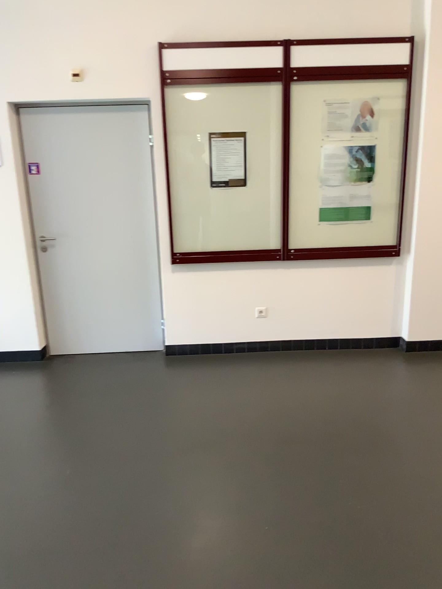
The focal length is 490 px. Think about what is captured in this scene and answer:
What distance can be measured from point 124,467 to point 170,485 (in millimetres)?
310

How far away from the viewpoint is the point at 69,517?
2.24 metres

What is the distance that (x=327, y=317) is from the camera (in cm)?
410

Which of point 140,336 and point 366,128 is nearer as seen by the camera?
point 366,128

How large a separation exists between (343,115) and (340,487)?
262 cm

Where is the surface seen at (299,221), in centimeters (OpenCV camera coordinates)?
(63, -53, 387)

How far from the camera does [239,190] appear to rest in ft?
12.4

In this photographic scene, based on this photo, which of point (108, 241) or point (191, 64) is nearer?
point (191, 64)

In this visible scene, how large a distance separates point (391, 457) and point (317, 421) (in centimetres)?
52

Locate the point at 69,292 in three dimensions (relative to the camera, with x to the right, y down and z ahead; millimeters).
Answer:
(-1264, 35, 4086)

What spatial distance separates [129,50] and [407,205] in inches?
94.3

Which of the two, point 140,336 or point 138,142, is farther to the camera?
point 140,336

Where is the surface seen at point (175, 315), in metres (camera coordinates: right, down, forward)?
(-0.37, 0.23, 4.05)

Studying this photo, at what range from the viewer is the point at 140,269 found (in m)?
4.05

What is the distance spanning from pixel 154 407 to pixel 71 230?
1638 mm

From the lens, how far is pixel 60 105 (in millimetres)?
3680

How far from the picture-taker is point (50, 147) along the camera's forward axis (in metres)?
3.78

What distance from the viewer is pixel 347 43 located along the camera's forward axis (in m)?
3.54

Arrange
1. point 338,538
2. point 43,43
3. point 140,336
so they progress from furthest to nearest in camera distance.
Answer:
point 140,336 > point 43,43 > point 338,538

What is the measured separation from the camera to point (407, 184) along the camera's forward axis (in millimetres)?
3789

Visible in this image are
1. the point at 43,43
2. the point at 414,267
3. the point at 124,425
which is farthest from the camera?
the point at 414,267

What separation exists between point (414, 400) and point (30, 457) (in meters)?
2.40

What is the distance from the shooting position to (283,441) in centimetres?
279
